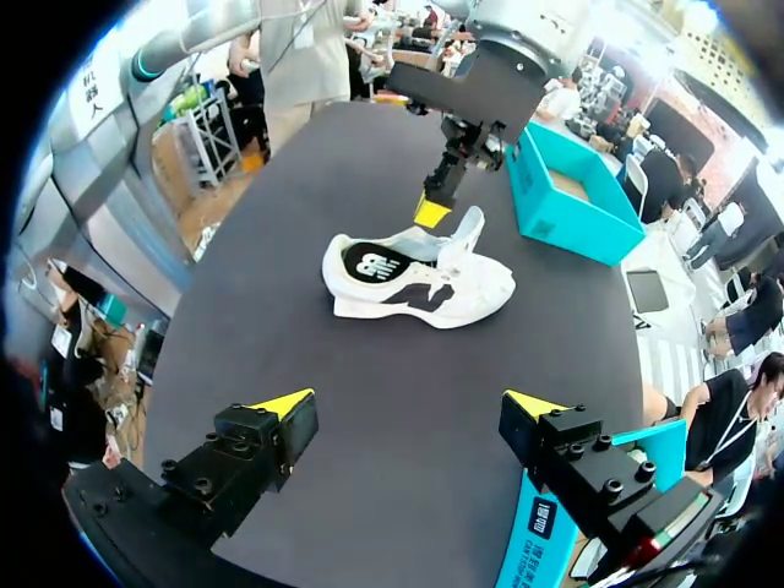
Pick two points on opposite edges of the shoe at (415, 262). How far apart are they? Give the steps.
Actual size ≈ 13.7 cm
Edges: (408, 229), (428, 322)
Size in the image = √((428 - 408)² + (322 - 229)²) = 95 px
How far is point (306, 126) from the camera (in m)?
0.64
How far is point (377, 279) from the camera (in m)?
0.34
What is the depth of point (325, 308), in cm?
38.2
